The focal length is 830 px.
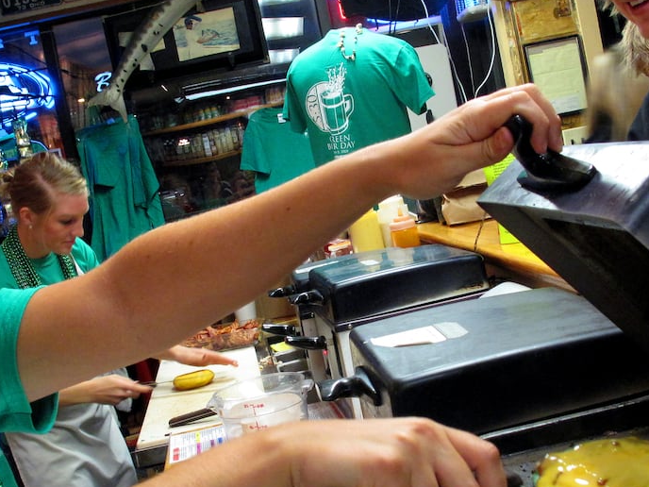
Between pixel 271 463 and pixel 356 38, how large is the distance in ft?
14.1

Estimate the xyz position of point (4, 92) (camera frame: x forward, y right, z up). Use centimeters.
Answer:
(685, -259, 121)

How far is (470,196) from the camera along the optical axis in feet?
11.5

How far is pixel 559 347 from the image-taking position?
132 cm

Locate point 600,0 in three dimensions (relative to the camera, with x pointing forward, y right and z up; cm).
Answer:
(564, 181, 158)

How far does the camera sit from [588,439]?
1.24 meters

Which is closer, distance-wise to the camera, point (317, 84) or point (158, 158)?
point (317, 84)

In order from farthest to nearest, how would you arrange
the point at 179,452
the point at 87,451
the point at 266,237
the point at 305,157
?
the point at 305,157, the point at 87,451, the point at 179,452, the point at 266,237

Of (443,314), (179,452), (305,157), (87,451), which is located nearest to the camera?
(443,314)

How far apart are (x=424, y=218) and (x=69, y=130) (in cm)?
425

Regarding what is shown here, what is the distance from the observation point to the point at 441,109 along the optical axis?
6.85m

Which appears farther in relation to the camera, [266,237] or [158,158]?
[158,158]

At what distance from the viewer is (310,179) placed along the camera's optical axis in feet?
4.24

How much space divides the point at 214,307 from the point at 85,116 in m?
6.17

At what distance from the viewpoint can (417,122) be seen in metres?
6.69

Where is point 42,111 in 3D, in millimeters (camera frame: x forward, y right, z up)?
(7303, -2435, 1129)

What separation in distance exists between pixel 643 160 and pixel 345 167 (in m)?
0.56

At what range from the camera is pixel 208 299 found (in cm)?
138

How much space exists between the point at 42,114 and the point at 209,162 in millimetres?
1486

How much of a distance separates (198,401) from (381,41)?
2.40 meters

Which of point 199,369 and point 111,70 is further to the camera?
point 111,70

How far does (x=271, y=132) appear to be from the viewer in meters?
6.74

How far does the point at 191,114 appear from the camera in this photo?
728 centimetres
